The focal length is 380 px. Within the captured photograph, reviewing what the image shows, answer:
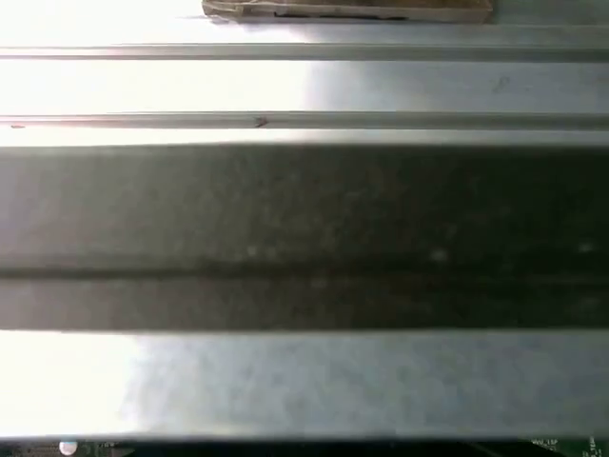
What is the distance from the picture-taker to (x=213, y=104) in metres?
0.21

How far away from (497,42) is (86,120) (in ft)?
0.76

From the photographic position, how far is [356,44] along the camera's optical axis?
20.9 centimetres

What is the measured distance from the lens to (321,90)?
0.21 meters

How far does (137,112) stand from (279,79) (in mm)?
80

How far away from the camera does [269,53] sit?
8.23 inches

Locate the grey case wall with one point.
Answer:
(305,239)

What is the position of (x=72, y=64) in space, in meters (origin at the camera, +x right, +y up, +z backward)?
(-0.128, 0.094, -0.208)

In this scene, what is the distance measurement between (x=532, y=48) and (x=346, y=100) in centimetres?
10.9

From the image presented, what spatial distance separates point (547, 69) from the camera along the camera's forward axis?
208mm

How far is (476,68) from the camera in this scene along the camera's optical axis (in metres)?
0.21

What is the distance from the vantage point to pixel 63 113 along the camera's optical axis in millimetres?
205

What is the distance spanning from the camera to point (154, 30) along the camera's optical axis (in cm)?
21.1

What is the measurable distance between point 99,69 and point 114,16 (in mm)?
33

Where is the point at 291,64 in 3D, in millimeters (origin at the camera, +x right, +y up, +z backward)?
(-6, 93, -208)
